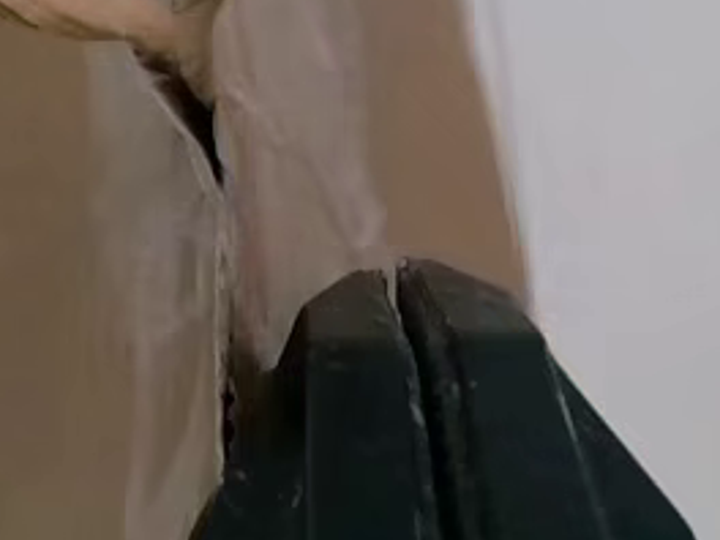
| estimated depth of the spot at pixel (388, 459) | 6.8 cm |
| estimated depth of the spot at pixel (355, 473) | 6.7 cm |
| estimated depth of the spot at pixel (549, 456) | 6.9 cm |
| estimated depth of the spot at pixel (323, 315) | 7.9 cm |
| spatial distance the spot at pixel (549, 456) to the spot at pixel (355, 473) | 1.2 cm |
